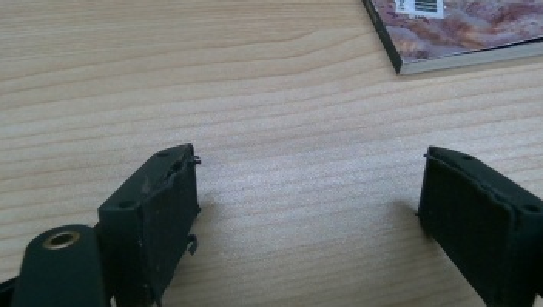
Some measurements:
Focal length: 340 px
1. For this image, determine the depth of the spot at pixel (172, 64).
Looks like 136 mm.
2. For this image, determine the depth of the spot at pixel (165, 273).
Looks like 73 mm.
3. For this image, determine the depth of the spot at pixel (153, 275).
Looks like 67 mm.
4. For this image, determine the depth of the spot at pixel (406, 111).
Looks like 123 mm.
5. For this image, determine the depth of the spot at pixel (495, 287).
Looks like 66 mm.
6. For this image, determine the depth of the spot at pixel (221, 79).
Looks like 132 mm.
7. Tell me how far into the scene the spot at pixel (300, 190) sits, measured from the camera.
The spot at pixel (300, 190) sits about 109 mm away.
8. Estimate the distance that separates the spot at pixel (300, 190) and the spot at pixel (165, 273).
50 mm or so.
